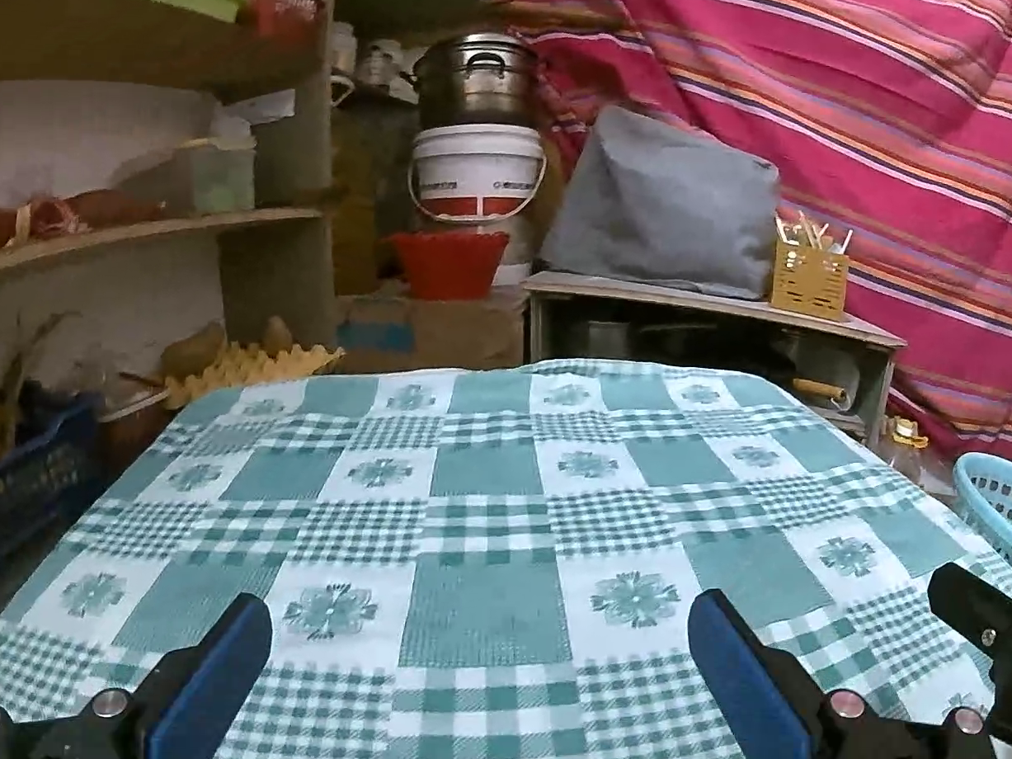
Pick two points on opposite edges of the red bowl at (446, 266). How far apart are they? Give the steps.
Physical span ≈ 17.9 cm
Opposite edges: (402, 265), (498, 265)
Span in the image = 498 - 402 = 96 px
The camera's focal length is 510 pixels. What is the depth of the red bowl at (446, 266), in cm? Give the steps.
Distance from the camera = focal length · physical span / span in the image = 510 · 17.9 / 96 = 95.1 cm
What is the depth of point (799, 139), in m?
0.871
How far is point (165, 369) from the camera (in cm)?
73.8
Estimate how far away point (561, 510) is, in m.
0.336
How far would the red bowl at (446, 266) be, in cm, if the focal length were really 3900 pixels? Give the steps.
Distance from the camera = focal length · physical span / span in the image = 3900 · 17.9 / 96 = 727.2 cm
